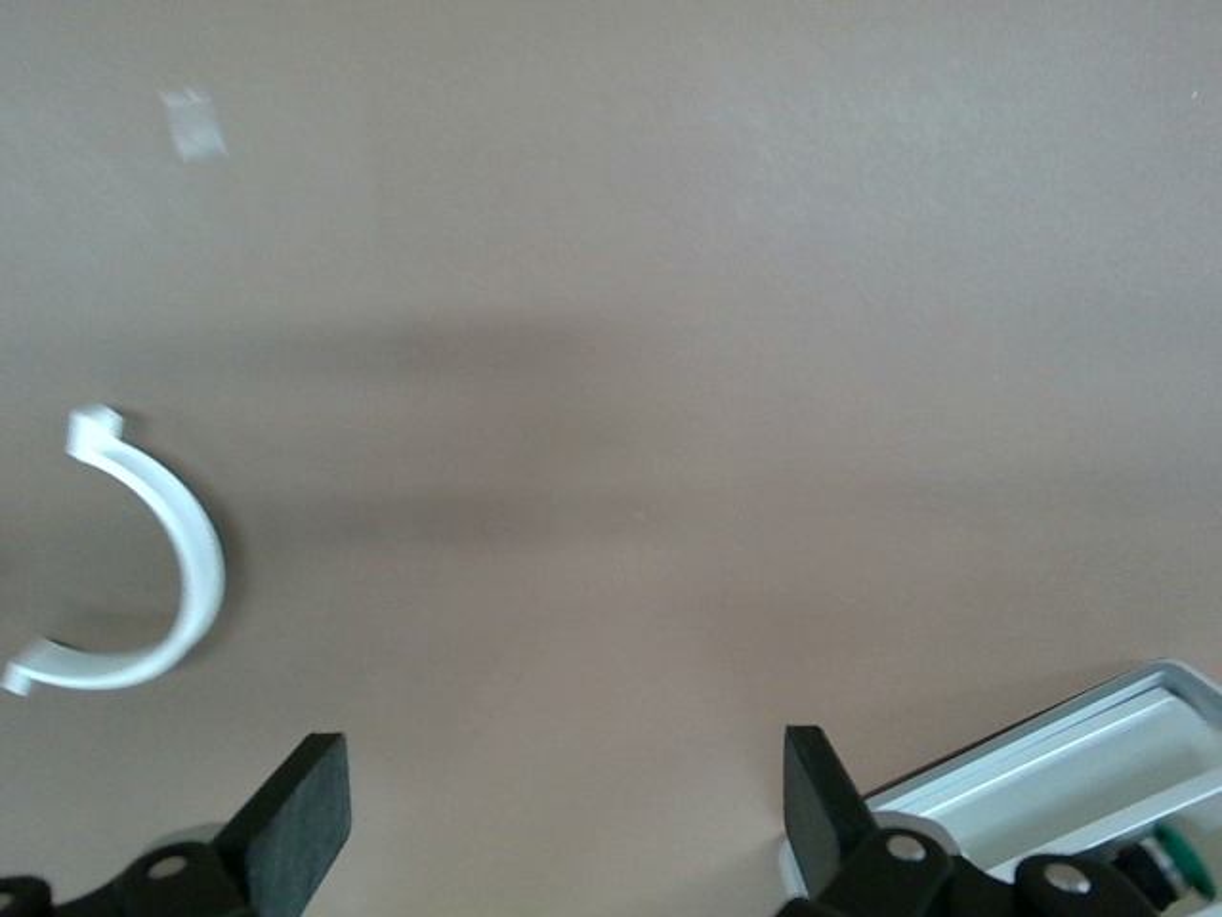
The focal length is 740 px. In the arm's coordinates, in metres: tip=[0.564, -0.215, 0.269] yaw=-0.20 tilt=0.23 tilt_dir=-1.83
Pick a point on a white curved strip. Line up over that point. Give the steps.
White curved strip: at (96, 428)
Going straight down, the gripper lands at: (604, 427)
Error right in the picture ≈ -0.289 m
Error up in the picture ≈ 0.006 m
Picture right, in the arm's axes = (cos(yaw), sin(yaw)) = (cos(-0.20), sin(-0.20)) = (0.980, -0.199)
Picture up, in the arm's axes = (-sin(yaw), cos(yaw)) = (0.199, 0.980)
Move = error right * picture right + error up * picture up = -0.289 * (0.980, -0.199) + 0.006 * (0.199, 0.980) = (-0.282, 0.063) m
Target = tip + move = (0.564, -0.215) + (-0.282, 0.063) = (0.282, -0.152) m
Distance to move = sqrt((-0.282)^2 + 0.063^2) = 0.289 m
Lined up before moving (within 0.02 m)? 0.289 >= 0.02, so no
